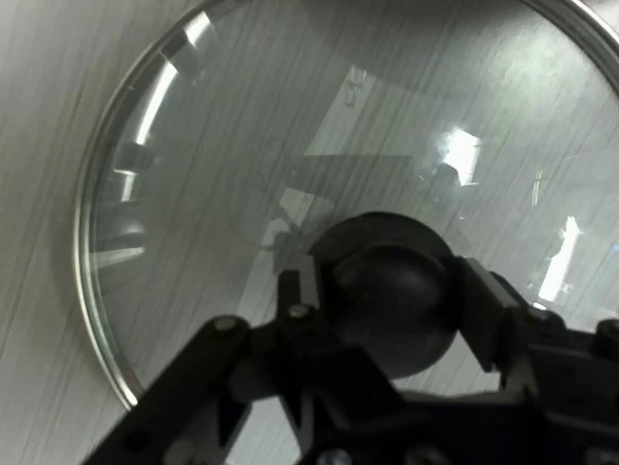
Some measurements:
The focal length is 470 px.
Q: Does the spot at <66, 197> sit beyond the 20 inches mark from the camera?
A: Nope
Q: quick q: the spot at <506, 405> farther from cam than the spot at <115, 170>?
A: Nope
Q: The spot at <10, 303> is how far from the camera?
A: 8.7 inches or so.
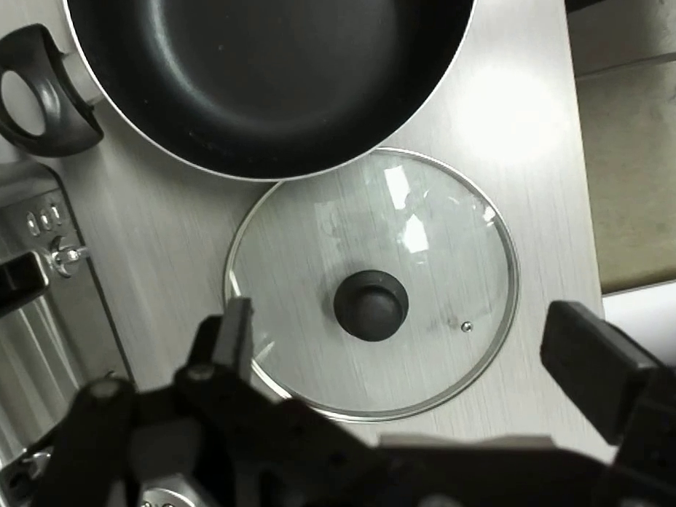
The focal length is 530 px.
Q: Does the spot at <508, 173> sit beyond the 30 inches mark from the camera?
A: Nope
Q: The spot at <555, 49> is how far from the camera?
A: 16.6 inches or so.
